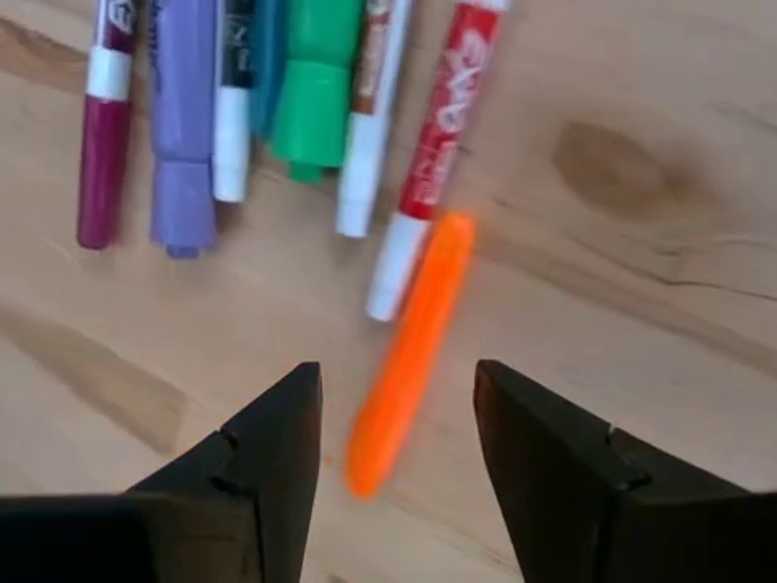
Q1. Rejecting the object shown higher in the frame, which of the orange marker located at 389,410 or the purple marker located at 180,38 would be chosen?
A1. The orange marker.

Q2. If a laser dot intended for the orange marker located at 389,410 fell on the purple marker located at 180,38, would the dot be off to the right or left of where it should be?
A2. Left.

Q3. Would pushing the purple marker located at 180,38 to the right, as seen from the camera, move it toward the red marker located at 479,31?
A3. Yes.

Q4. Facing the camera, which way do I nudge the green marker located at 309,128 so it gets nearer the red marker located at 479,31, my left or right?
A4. Left.

